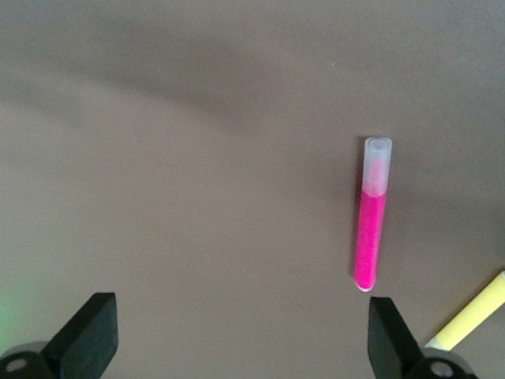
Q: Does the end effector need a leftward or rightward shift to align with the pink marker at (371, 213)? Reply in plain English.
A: Relative to the gripper, the pink marker at (371, 213) is on the right.
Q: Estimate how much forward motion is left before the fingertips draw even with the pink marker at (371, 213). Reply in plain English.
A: To be level with the pink marker at (371, 213), the gripper must still advance 112 mm.
